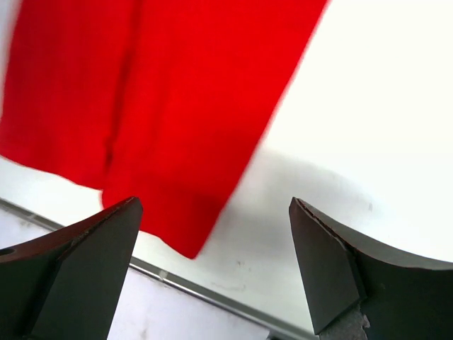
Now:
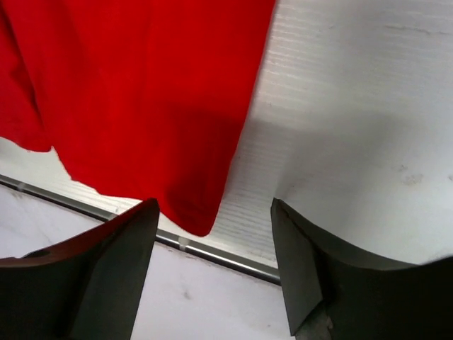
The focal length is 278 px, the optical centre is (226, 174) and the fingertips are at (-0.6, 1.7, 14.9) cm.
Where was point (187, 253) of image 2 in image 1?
[165, 284]
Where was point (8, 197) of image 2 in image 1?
[12, 224]
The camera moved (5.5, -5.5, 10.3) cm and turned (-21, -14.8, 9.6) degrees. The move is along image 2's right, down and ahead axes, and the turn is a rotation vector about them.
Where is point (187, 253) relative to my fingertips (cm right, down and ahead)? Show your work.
Match in image 1: (165, 284)
Lens distortion: small
With the camera's turn undone = (165, 284) rotated by (21, 14.8, -9.6) degrees = (249, 178)
Disparity in y = 178 - 253 = -75 px
Pixels from centre = 178 - 174 = 4 px
Depth = (focal length * move down - pixels from centre * move ahead) / disparity = (278 * (-5.5) - 4 * 10.3) / (-75) = (-1529 - 41.2) / (-75) = -1570.2 / (-75) = 20.9 cm
Right of the camera = (x - centre x) * depth / focal length = (187 - 226) * 20.9 / 278 = -2.9 cm
Down from the camera = (y - centre y) * depth / focal length = (253 - 174) * 20.9 / 278 = 5.9 cm
From the fingertips = (right, down, depth) - fingertips = (-2.9, 5.9, 20.9) - (-0.6, 1.7, 14.9) = (-2.3, 4.2, 6.0) cm
Between the fingers? no
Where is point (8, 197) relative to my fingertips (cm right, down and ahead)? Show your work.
Match in image 1: (12, 224)
Lens distortion: small
With the camera's turn undone = (12, 224) rotated by (21, 14.8, -9.6) degrees = (113, 146)
Disparity in x = 113 - 8 = 105 px
Pixels from centre = 113 - 226 = -113 px
Depth = (focal length * move right - pixels from centre * move ahead) / disparity = (278 * 5.5 - (-113) * 10.3) / 105 = (1529 - (-1163.9)) / 105 = 2692.9 / 105 = 25.6 cm
Right of the camera: about -20.4 cm
Down from the camera: about 2.1 cm
From the fingertips = (right, down, depth) - fingertips = (-20.4, 2.1, 25.6) - (-0.6, 1.7, 14.9) = (-19.8, 0.4, 10.7) cm
Between the fingers? no
